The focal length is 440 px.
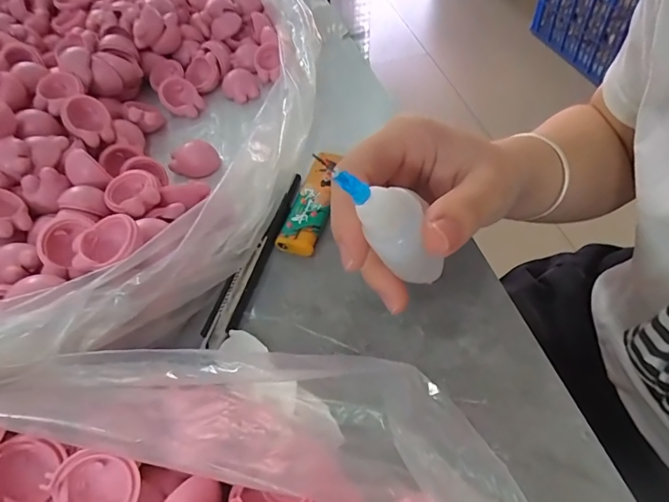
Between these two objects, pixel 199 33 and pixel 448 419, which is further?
pixel 199 33

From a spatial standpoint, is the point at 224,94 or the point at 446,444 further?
the point at 224,94

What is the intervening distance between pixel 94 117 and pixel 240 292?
0.169 m

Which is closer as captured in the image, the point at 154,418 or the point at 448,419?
the point at 448,419

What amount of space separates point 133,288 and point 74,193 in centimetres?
9.2

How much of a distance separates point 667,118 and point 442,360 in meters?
0.198

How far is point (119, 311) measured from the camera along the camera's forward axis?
0.193 meters

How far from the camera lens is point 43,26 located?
37.3 cm

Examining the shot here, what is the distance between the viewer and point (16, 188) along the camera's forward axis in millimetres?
258

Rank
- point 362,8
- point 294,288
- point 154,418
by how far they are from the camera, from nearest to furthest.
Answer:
1. point 154,418
2. point 294,288
3. point 362,8

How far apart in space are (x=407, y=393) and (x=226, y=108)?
280 mm

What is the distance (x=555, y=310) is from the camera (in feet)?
1.234

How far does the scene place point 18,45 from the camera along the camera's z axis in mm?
328

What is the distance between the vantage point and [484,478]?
0.146 m

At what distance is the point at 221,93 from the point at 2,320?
0.243 metres

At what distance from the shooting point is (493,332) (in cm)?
22.5

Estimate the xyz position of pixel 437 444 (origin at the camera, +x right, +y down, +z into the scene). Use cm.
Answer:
(3.7, 6.8, 15.5)

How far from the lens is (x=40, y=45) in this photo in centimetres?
35.9

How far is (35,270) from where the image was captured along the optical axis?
0.226m

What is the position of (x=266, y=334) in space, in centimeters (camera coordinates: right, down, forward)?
(-3.6, 4.5, 23.3)

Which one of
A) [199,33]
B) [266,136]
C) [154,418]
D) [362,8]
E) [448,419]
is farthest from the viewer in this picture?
[362,8]

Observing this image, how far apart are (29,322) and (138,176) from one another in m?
0.110

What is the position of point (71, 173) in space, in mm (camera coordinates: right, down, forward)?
(-157, -46, 261)
